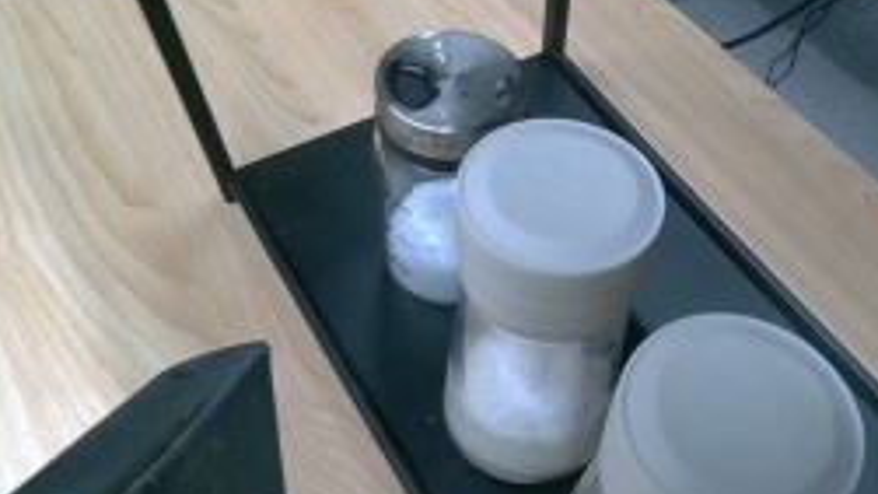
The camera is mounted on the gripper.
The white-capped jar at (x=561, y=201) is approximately 5 centimetres in width.
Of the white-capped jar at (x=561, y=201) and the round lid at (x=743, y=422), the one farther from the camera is the white-capped jar.
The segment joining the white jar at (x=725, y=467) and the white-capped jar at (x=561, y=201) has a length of 8 centimetres.
